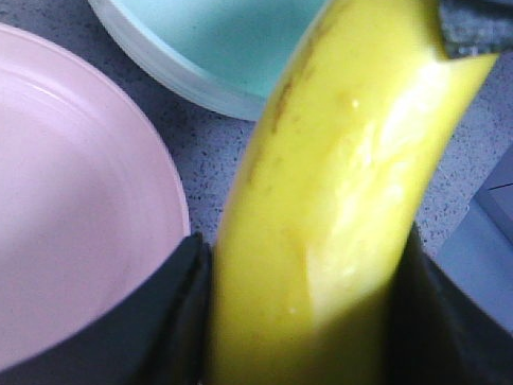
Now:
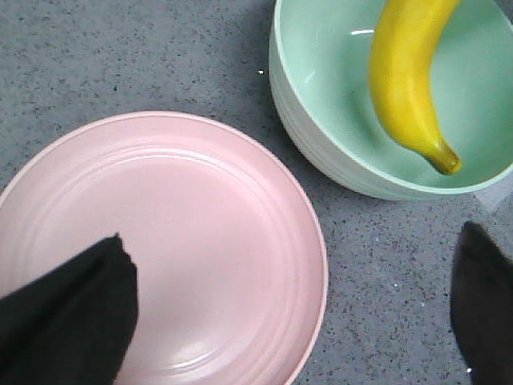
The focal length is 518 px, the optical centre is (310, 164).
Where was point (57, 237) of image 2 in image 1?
out of view
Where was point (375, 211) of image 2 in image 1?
hidden
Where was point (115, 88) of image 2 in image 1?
out of view
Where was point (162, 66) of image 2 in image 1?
out of view
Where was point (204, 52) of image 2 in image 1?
out of view
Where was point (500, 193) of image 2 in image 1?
hidden
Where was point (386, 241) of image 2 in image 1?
hidden
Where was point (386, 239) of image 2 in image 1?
hidden
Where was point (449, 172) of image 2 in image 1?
hidden
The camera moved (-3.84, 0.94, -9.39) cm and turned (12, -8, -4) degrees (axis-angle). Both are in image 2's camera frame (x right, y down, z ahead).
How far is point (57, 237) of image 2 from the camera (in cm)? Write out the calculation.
Same point in image 1: out of view, so can't triangulate
Depth ≈ 30.7 cm
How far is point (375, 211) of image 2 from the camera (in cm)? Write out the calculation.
Same point in image 1: hidden, so can't triangulate
Depth ≈ 39.9 cm
